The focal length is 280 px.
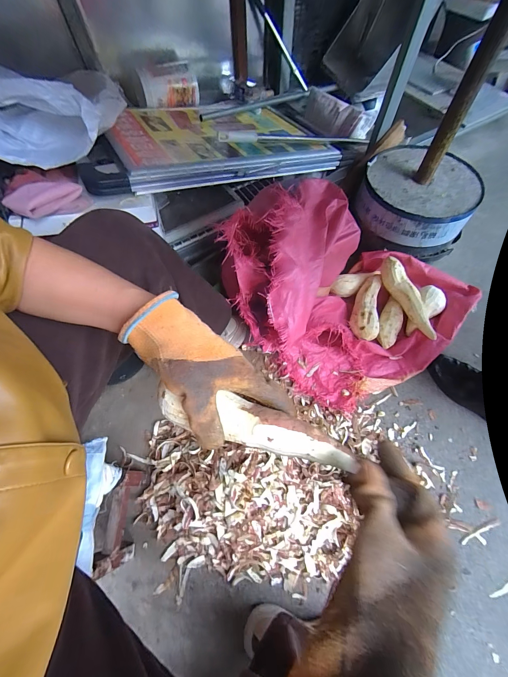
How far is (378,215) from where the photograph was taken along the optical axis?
85.6cm

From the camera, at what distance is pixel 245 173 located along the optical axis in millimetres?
768

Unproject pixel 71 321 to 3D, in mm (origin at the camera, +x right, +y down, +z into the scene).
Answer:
(-206, -19, 321)

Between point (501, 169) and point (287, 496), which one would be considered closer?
point (287, 496)

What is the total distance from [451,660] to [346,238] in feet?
2.94

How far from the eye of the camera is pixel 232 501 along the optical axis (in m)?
0.58

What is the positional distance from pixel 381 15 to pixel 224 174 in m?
1.04

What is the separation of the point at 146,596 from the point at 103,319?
2.068ft

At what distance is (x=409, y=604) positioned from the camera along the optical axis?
18.2cm

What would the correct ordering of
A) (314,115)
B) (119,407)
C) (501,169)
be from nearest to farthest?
(119,407) < (314,115) < (501,169)

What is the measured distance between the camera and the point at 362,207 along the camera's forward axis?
0.89 m

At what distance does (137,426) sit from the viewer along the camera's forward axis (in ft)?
2.45

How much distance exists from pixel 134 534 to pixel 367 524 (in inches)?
25.01

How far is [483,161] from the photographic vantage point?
4.088ft

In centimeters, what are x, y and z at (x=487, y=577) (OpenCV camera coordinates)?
(48.5, 49.6, 59.1)

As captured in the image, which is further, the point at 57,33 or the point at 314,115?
the point at 314,115

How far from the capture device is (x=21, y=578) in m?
0.17

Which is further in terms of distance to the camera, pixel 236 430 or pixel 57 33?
pixel 57 33

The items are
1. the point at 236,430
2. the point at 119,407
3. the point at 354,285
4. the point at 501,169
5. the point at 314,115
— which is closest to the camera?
the point at 236,430

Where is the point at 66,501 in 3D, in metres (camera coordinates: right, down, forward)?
(-0.138, 0.119, 0.209)

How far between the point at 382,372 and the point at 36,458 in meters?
0.80

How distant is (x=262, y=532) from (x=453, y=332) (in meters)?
0.69

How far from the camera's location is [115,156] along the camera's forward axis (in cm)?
70.7
